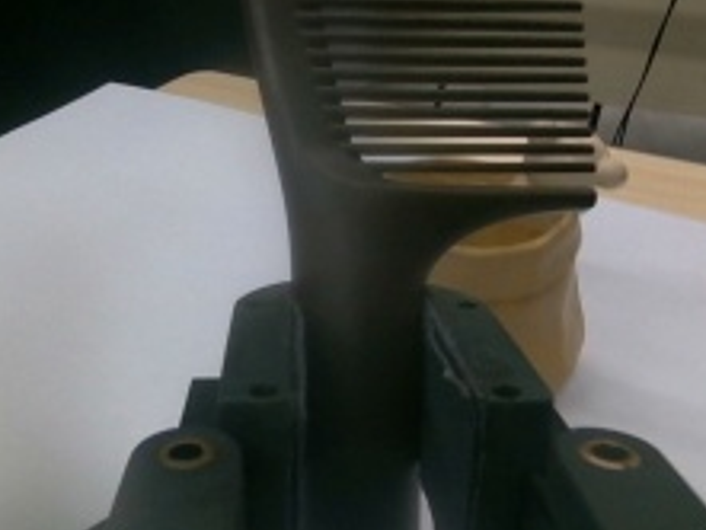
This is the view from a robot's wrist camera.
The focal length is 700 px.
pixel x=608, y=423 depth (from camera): 26.4 centimeters
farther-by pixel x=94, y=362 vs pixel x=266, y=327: 22.4 centimeters
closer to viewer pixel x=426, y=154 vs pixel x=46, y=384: Pixel x=426, y=154
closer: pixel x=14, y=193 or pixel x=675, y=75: Pixel x=14, y=193
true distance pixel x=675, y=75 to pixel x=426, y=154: 150.6 centimeters
